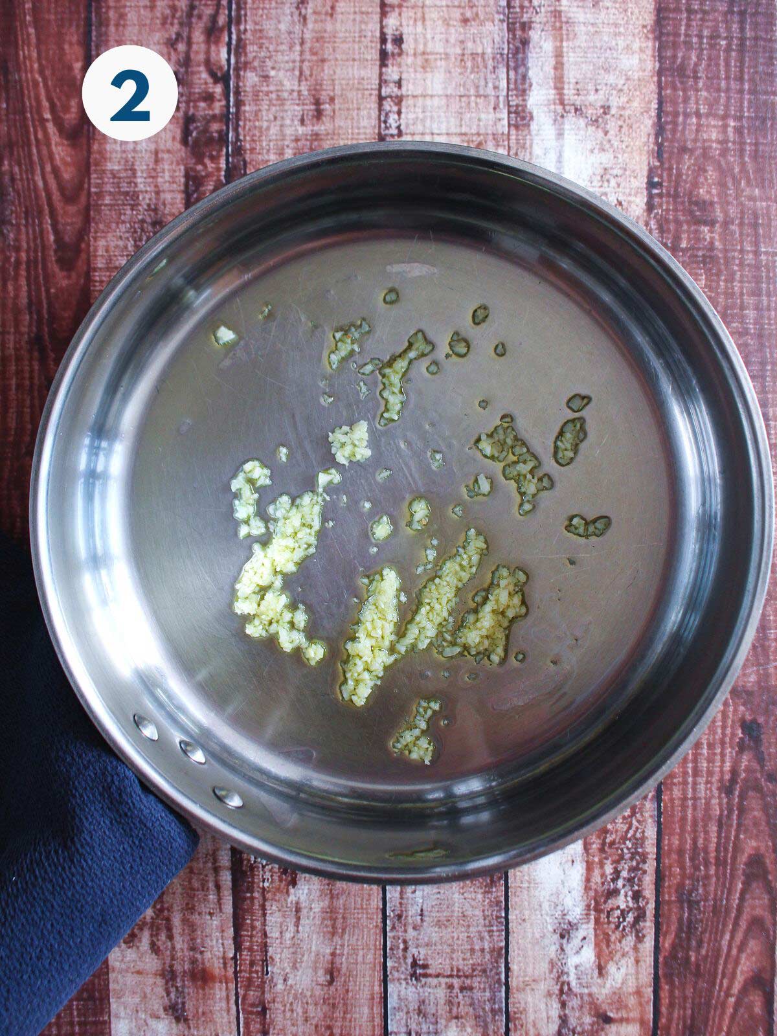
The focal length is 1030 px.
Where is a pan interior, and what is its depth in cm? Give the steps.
Position in the image: (277, 383)
Opposite edges: (39, 544), (764, 471)
Span in the image = sqrt((764 - 39)^2 + (544 - 471)^2) = 729 px
Physical span: about 27.0 cm
Distance from the camera = focal length * physical span / span in the image = 1030 * 27.0 / 729 = 38.1 cm
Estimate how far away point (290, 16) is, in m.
0.382
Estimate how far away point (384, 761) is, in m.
0.383
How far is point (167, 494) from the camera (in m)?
0.384
